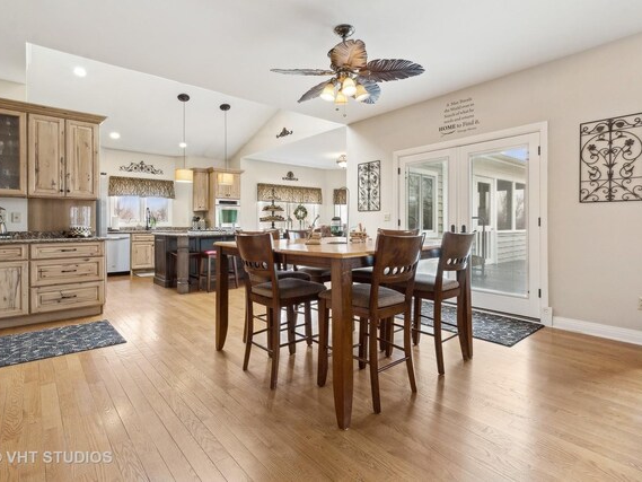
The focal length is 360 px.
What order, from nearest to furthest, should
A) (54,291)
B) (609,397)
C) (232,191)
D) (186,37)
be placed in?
1. (609,397)
2. (186,37)
3. (54,291)
4. (232,191)

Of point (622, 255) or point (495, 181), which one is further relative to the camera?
point (495, 181)

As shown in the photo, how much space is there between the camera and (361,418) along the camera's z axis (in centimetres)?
189

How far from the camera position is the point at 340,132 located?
656 cm

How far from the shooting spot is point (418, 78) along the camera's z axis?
152 inches

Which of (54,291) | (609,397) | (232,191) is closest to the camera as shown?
(609,397)

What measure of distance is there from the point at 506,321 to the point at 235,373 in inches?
109

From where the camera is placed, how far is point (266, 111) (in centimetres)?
753

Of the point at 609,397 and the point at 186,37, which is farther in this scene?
the point at 186,37

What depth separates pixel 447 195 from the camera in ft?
14.5

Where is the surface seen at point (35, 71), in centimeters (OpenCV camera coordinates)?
(-440, -261, 546)

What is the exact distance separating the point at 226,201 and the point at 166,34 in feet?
18.4

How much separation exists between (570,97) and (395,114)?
6.64 feet

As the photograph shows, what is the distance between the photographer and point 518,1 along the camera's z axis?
2595 mm

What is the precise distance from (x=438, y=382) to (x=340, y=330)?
0.93 metres

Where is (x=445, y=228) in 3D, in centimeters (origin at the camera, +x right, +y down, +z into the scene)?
(151, -15, 446)

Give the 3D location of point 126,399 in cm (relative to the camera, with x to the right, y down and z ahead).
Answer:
(-113, 92, 207)

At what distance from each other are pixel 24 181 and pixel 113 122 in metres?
3.73

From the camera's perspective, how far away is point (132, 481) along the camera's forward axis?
141 centimetres

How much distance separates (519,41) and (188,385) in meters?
3.75

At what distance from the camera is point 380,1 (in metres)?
2.59

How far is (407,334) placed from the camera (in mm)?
2095

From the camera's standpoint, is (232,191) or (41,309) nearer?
(41,309)
